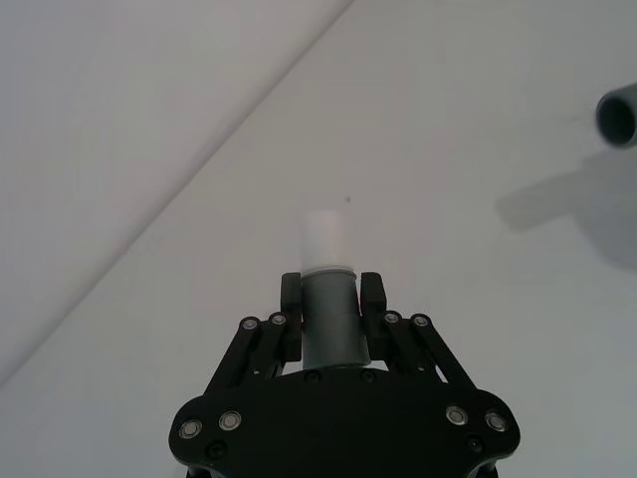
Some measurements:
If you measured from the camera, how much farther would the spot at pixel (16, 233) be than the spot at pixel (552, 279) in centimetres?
7.5
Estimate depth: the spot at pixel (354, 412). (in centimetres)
10.9
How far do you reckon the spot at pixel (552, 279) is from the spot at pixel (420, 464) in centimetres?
23.6
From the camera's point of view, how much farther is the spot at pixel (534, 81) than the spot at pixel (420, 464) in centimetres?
27.8
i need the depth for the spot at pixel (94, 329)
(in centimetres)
38.0
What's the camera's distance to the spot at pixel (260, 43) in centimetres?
46.1
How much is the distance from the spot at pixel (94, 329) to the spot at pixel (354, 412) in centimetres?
35.7
